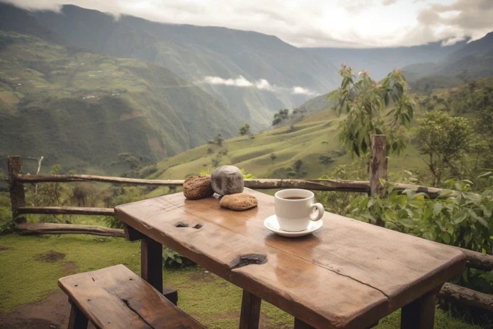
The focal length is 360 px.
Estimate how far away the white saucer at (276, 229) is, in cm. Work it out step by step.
Edge pixels: (263, 221), (321, 227)
Real span ≈ 25.4 cm
Span in the image = √((321 − 263)² + (227 − 221)²) = 58 px
Depth = focal length × real span ÷ span in the image = 360 × 25.4 ÷ 58 = 157.7 cm
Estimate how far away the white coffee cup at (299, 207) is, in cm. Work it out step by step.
Edge pixels: (274, 210), (324, 210)
Real span ≈ 20.9 cm
Span in the image = 324 − 274 = 50 px
Depth = focal length × real span ÷ span in the image = 360 × 20.9 ÷ 50 = 150.5 cm
